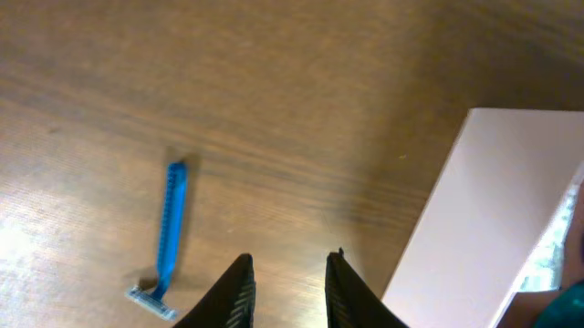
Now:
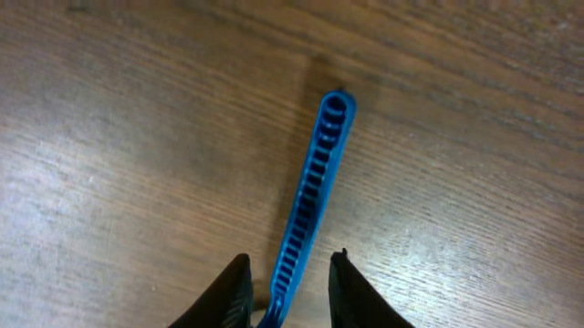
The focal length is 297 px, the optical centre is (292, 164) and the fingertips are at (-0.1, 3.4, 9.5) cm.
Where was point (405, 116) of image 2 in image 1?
[215, 171]
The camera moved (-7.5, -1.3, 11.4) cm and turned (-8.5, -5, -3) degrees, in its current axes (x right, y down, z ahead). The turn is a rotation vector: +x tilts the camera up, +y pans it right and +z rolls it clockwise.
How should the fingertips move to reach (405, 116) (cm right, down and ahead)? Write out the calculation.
Same point in image 1: (215, 171)
Lens distortion: small
With the camera's turn undone = (215, 171) rotated by (8.5, 5, 3) degrees = (243, 124)
Shift in x = 243 − 405 = -162 px
Pixels from centre = 243 − 292 = -49 px
Depth = (focal length × move right − pixels from centre × move ahead) ÷ shift = (297 × (-7.5) − (-49) × 11.4) ÷ (-162) = (-2227.5 − (-558.6)) ÷ (-162) = -1668.9 ÷ (-162) = 10.3 cm
Right of the camera = (x − centre x) × depth ÷ focal length = (405 − 292) × 10.3 ÷ 297 = 3.9 cm
Down from the camera = (y − centre y) × depth ÷ focal length = (116 − 164) × 10.3 ÷ 297 = -1.7 cm
From the fingertips = (right, down, depth) − fingertips = (3.9, -1.7, 10.3) − (-0.1, 3.4, 9.5) = (4.0, -5.1, 0.8) cm
Between the fingers? no
